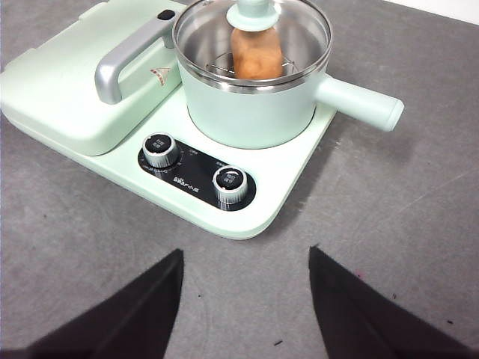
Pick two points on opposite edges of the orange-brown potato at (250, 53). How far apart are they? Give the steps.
True size ~ 5.0 cm
Opposite edges: (233, 54), (282, 53)
Apparent size = sqrt((282 - 233)**2 + (54 - 53)**2) = 49 px
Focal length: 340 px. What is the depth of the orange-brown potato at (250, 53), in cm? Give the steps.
Depth = focal length * true size / apparent size = 340 * 5.0 / 49 = 34.7 cm
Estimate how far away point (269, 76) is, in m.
0.34
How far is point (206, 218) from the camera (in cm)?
32.1
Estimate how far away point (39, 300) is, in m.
0.33
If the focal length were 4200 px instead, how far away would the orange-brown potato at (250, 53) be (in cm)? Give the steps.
Depth = focal length * true size / apparent size = 4200 * 5.0 / 49 = 428.6 cm
